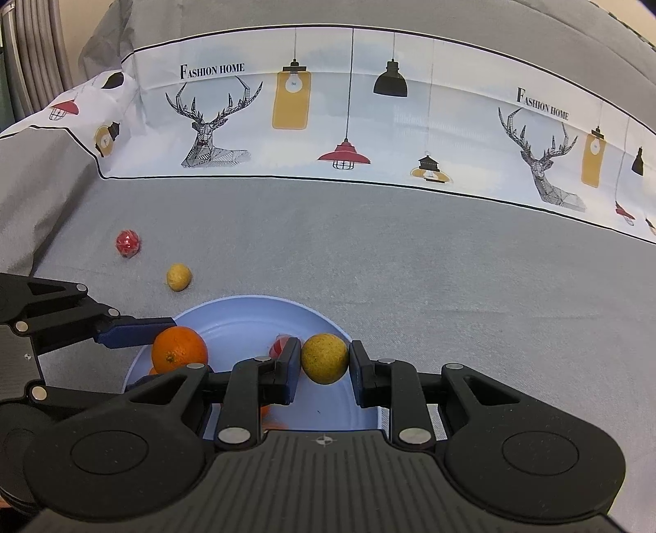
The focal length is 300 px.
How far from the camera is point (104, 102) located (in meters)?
0.394

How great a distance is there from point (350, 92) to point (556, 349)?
0.468 meters

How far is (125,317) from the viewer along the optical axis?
0.519 feet

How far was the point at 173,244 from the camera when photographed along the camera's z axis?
33.7 cm

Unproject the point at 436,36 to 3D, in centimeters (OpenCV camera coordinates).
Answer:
(18.6, -39.2, 36.9)

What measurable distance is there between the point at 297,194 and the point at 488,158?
0.338m

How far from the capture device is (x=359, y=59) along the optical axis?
1.360 feet

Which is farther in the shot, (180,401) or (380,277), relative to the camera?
(380,277)

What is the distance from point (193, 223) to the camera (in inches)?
14.16

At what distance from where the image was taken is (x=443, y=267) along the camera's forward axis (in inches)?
12.38

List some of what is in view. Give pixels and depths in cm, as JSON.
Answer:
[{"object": "white printed cloth", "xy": [369, 123], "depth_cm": 46.1}, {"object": "loose yellow fruit", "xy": [179, 278], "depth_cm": 28.6}]

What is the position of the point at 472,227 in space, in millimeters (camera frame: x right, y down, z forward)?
(190, -60, 359)

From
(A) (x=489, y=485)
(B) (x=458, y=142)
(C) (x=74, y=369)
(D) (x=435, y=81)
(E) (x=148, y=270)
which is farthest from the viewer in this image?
(B) (x=458, y=142)

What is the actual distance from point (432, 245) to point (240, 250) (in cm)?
21.5

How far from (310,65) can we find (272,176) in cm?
21.3

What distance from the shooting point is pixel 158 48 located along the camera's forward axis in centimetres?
39.9

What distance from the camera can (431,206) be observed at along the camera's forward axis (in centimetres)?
38.5

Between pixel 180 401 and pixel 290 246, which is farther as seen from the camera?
pixel 290 246
